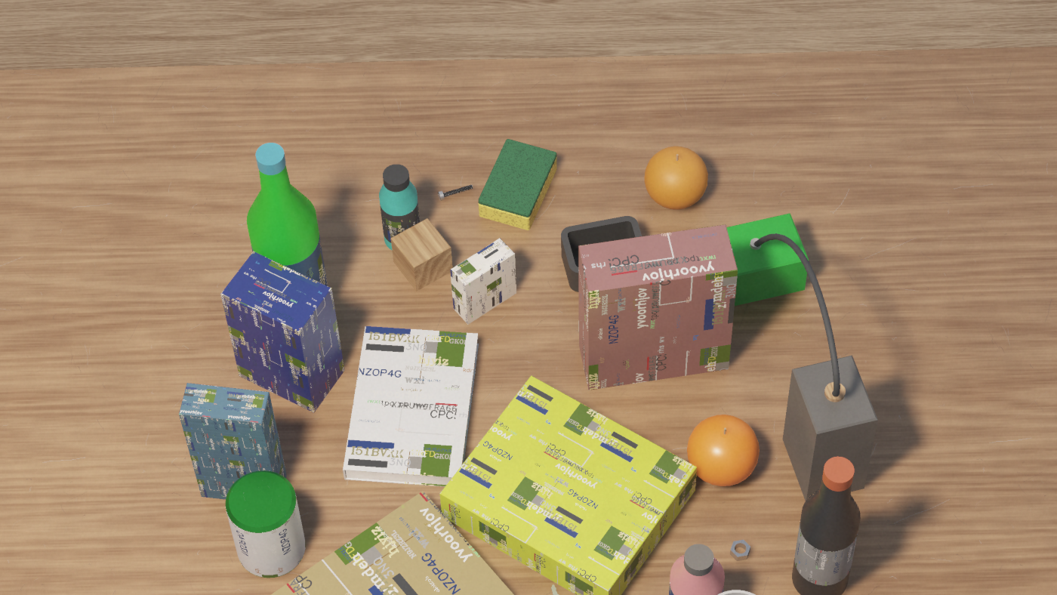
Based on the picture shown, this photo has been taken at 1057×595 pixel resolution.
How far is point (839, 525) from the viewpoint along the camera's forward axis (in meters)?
2.40

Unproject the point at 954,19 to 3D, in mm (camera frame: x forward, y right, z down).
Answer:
(3891, 695, -454)

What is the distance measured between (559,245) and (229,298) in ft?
1.42

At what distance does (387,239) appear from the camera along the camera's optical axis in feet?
9.14

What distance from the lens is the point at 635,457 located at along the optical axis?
2574 mm

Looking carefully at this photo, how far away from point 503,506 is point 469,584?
3.57 inches

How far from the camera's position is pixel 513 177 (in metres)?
2.81

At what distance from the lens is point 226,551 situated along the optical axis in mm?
2580

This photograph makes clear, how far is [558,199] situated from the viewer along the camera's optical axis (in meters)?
2.83

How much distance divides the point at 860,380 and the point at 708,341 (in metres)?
0.20

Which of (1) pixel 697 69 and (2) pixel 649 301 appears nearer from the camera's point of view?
(2) pixel 649 301

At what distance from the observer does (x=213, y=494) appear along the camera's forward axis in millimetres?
2608

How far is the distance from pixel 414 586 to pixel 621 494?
9.49 inches

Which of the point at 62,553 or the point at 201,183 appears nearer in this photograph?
the point at 62,553

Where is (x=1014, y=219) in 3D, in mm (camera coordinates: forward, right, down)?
(2805, 572, -92)

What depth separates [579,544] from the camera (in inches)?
99.08

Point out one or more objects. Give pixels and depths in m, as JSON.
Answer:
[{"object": "bolt", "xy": [453, 192], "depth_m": 2.834}]

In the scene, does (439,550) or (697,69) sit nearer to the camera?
(439,550)
